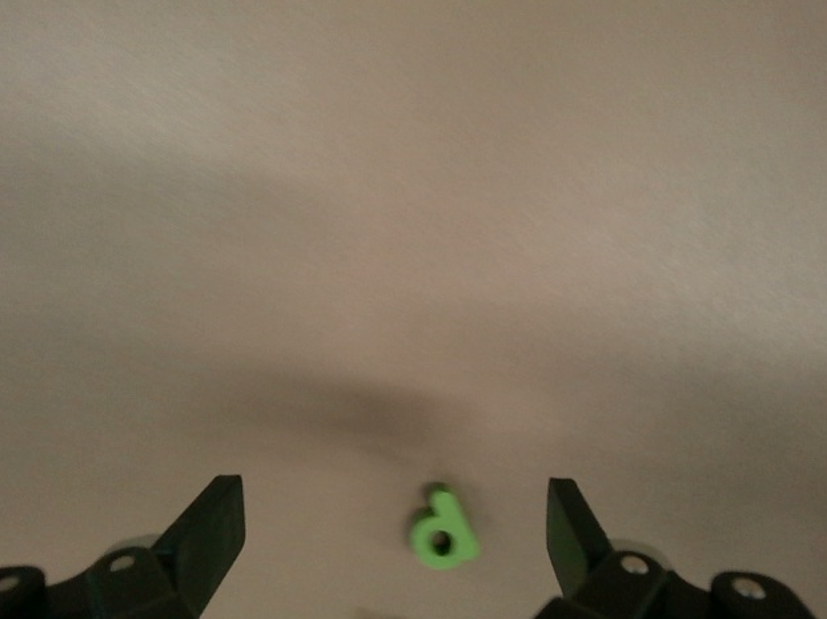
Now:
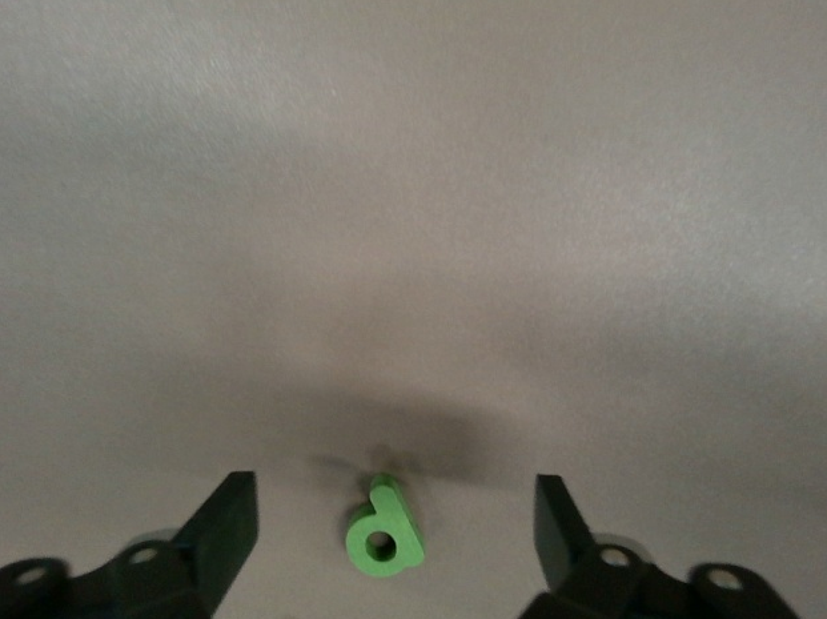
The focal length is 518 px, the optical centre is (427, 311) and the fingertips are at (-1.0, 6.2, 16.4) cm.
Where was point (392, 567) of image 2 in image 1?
[451, 561]
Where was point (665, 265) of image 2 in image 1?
[661, 305]
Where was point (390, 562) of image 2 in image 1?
[450, 556]
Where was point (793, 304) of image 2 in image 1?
[767, 335]
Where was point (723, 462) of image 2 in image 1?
[720, 467]
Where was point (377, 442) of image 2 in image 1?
[433, 452]
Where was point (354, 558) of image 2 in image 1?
[418, 554]
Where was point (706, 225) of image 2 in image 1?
[694, 273]
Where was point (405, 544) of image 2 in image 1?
[463, 541]
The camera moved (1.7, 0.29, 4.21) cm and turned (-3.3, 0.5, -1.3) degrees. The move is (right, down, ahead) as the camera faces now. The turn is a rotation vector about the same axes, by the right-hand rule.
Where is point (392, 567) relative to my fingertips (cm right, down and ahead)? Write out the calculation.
Match in image 1: (451, 561)
Lens distortion: small
Corrected for the turn = (451, 561) rotated by (3.3, -0.5, 1.3) degrees = (441, 526)
Disparity in x = 441 - 392 = 49 px
Pixels from centre = 441 - 427 = 14 px
Depth = (focal length * move right - pixels from centre * move ahead) / disparity = (518 * 1.7 - 14 * 4.21) / 49 = (880.6 - 58.94) / 49 = 821.66 / 49 = 16.8 cm
Right of the camera = (x - centre x) * depth / focal length = (392 - 427) * 16.8 / 518 = -1.1 cm
Down from the camera = (y - centre y) * depth / focal length = (567 - 311) * 16.8 / 518 = 8.3 cm
Offset = (right, down, depth) - fingertips = (-1.1, 8.3, 16.8) - (-1.0, 6.2, 16.4) = (-0.1, 2.1, 0.4) cm
If I closed now, would that point be between the fingertips? no
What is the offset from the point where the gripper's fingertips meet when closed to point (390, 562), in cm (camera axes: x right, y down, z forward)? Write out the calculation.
Match in image 1: (450, 556)
Lens distortion: small
Corrected for the turn = (450, 556) rotated by (3.3, -0.5, 1.3) degrees = (440, 521)
Disparity in x = 440 - 390 = 50 px
Pixels from centre = 440 - 427 = 13 px
Depth = (focal length * move right - pixels from centre * move ahead) / disparity = (518 * 1.7 - 13 * 4.21) / 50 = (880.6 - 54.73) / 50 = 825.87 / 50 = 16.5 cm
Right of the camera = (x - centre x) * depth / focal length = (390 - 427) * 16.5 / 518 = -1.2 cm
Down from the camera = (y - centre y) * depth / focal length = (562 - 311) * 16.5 / 518 = 8.0 cm
Offset = (right, down, depth) - fingertips = (-1.2, 8.0, 16.5) - (-1.0, 6.2, 16.4) = (-0.2, 1.8, 0.1) cm
If I closed now, would that point be between the fingertips? no
